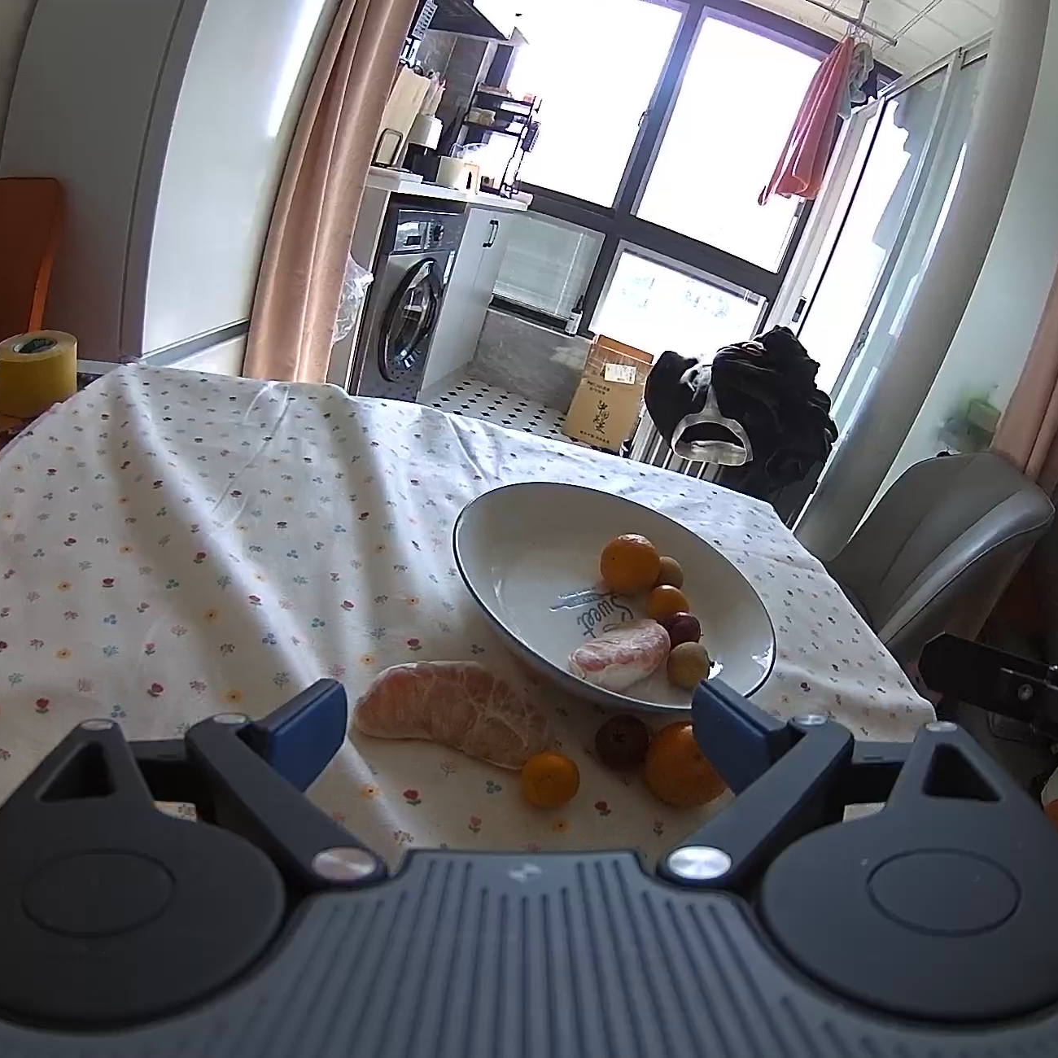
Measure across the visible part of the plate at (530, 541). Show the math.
True size ≈ 19.9 cm
Edges: (454, 527), (768, 675)
Size in pixels = √((768 − 454)² + (675 − 527)²) = 347 px
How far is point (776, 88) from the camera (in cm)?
197.8
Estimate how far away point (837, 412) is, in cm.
149.2
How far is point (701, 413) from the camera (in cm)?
126.8
